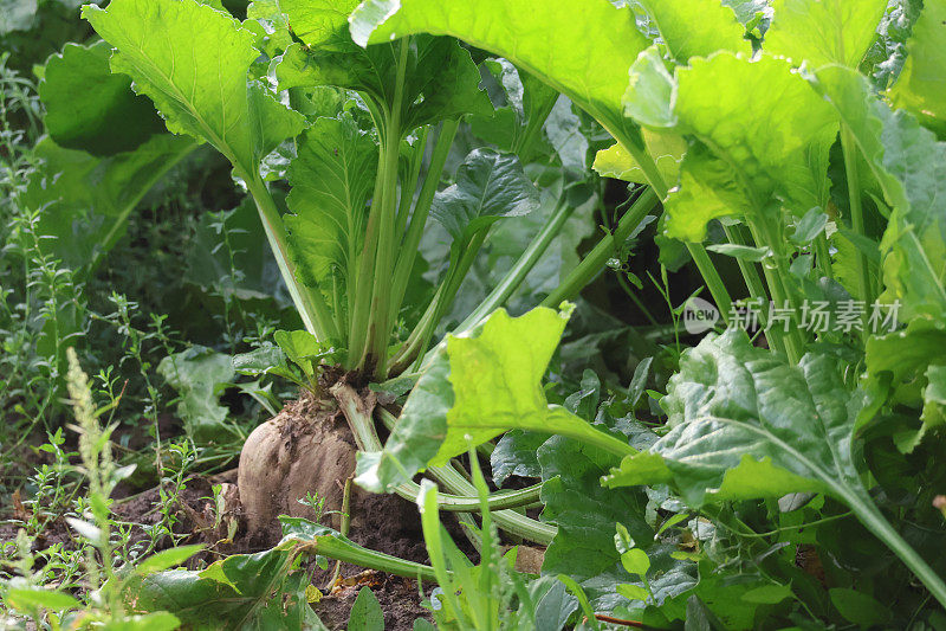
The z-distance from the camera to the beet root located at <295, 465> is 35.4 inches.
The length of the plant stem located at <388, 229> is about 9.4 inches.
To grasp the beet root located at <295, 465>, the gripper must open about 4.3 inches.
